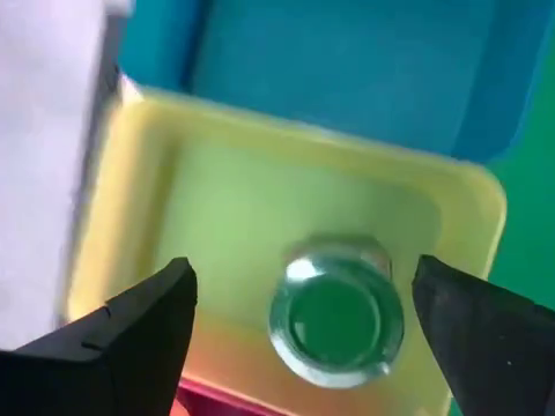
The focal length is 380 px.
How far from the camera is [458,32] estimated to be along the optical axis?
21.6 cm

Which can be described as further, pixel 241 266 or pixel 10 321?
pixel 10 321

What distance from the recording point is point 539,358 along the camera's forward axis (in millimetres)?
62

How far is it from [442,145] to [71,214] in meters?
0.254

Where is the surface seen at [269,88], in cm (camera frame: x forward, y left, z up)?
(23.4, 0.5, 7.5)

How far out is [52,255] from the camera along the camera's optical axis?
10.67 inches

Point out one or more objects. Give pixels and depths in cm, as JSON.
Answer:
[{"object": "green round jar", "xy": [335, 324], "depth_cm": 11.8}]

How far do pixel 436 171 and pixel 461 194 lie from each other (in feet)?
0.083

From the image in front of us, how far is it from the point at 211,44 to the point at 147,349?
21.7 cm

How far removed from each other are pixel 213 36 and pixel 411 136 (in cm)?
13.9

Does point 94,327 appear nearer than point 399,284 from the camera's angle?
Yes

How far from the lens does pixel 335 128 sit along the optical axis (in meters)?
0.227

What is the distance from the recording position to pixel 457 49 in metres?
0.216

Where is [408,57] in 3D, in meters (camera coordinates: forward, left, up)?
(0.220, -0.077, 0.088)

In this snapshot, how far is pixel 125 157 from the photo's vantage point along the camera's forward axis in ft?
0.642

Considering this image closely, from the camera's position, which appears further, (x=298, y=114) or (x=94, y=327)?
(x=298, y=114)

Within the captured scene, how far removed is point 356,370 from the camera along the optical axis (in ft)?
0.380

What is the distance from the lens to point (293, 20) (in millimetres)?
232
